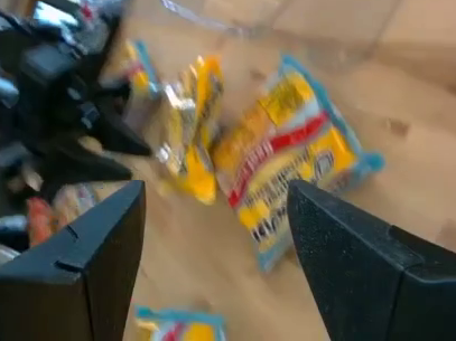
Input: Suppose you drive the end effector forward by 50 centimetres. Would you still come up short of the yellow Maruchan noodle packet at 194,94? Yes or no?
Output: no
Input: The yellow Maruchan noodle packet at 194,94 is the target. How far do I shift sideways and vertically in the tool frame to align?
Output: left: 0.7 centimetres; down: 2.7 centimetres
